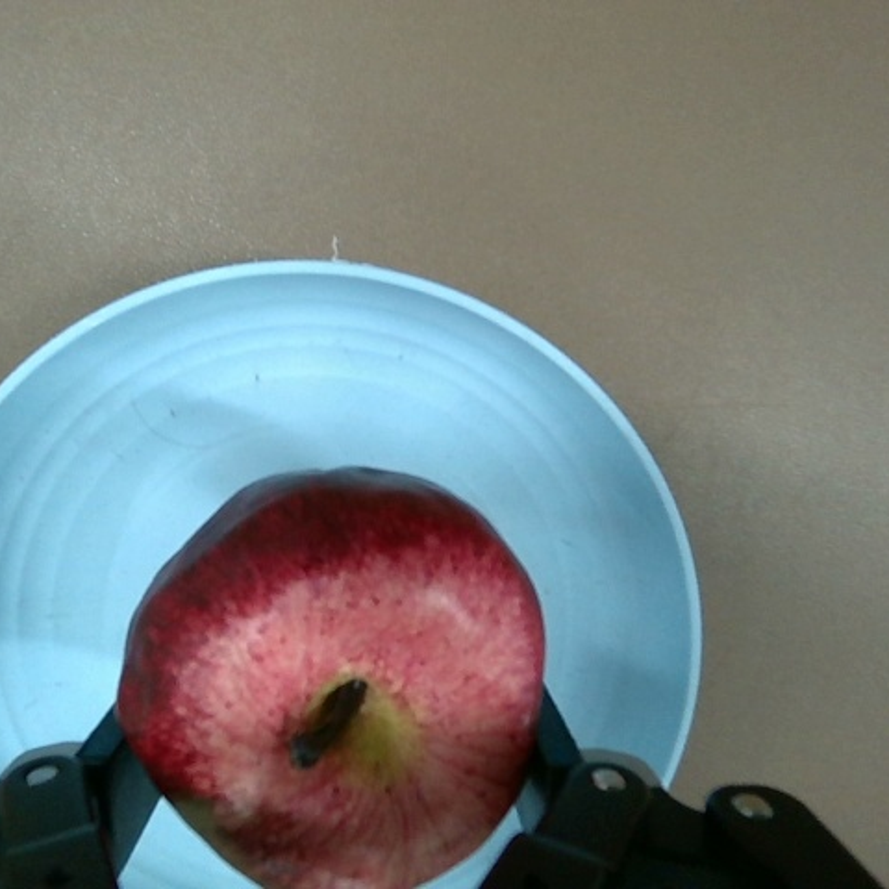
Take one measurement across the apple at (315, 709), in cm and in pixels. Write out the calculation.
Physical size: about 6.6 cm
Opposite edges: (196, 829), (493, 532)
Size in pixels = sqrt((493 - 196)^2 + (829 - 532)^2) = 420 px
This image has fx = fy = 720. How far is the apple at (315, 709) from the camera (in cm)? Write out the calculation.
Distance from the camera = focal length * physical size / size in pixels = 720 * 6.6 / 420 = 11.3 cm
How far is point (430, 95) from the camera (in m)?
0.182
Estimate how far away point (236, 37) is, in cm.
17.7
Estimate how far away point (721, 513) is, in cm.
20.5
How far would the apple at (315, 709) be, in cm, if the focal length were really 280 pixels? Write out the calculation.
Distance from the camera = focal length * physical size / size in pixels = 280 * 6.6 / 420 = 4.4 cm
